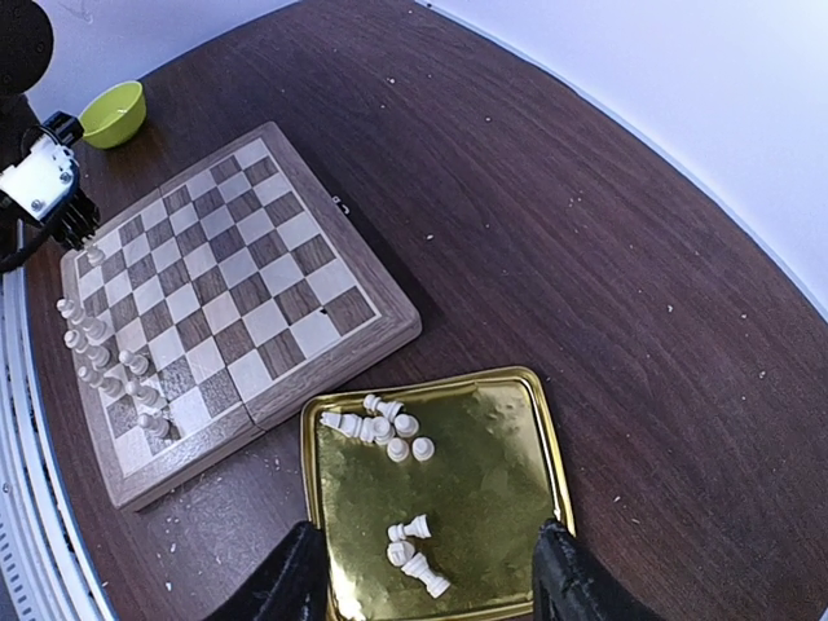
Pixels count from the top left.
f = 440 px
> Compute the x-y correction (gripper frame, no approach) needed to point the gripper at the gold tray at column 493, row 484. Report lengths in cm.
4.9cm to the right, then 14.2cm down.
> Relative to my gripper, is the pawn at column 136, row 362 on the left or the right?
Left.
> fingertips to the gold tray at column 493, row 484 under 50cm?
Yep.
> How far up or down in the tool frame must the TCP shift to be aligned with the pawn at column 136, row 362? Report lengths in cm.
7.3cm down.
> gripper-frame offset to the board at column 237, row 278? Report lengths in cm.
15.4cm to the left, then 2.8cm down, then 25.9cm forward.
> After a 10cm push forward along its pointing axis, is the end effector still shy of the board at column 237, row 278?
Yep.
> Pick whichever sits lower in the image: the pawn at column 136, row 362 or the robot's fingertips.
The robot's fingertips.
